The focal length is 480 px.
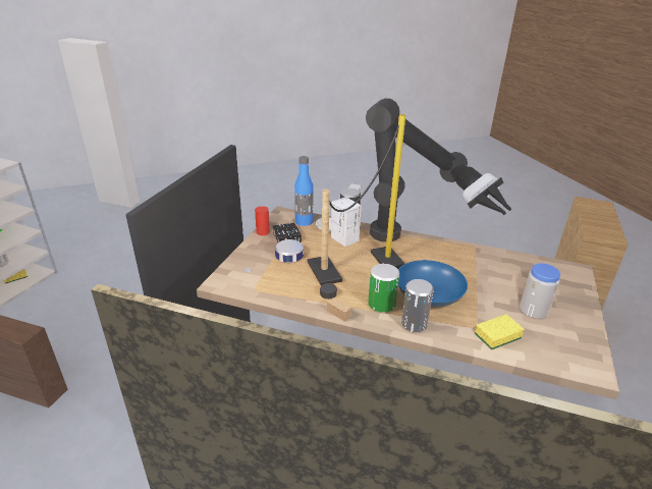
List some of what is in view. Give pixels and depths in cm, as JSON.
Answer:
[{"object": "bowl", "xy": [438, 276], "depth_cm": 136.8}, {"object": "can", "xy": [383, 287], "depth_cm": 120.7}, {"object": "bottle", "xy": [304, 194], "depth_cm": 156.6}, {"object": "box", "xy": [286, 232], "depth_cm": 153.7}]

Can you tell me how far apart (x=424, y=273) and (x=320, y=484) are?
0.620 meters

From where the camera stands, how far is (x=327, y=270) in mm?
1386

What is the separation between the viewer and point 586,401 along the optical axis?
2.079m

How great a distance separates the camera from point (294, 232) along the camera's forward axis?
1538mm

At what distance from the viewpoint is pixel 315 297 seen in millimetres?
1303

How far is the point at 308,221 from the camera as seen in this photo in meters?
1.625

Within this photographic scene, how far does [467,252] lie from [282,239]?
581mm

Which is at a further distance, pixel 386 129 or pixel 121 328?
pixel 386 129

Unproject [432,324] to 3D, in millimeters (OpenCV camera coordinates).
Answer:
(271, 203, 1219)

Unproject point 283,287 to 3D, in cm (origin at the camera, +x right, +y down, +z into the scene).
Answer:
(-11.6, 11.9, 133.9)

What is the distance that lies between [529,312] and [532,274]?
0.106 meters

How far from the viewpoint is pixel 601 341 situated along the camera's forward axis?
1173mm

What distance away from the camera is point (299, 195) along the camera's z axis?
157.2 centimetres

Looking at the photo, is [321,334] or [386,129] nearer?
[386,129]

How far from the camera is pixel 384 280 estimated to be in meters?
1.195

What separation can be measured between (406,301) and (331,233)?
1.543 feet

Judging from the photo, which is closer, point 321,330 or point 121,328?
point 121,328
